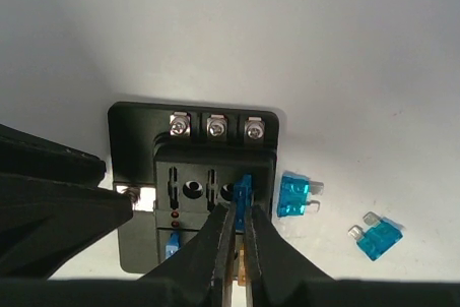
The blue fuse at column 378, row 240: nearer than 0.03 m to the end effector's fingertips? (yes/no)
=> No
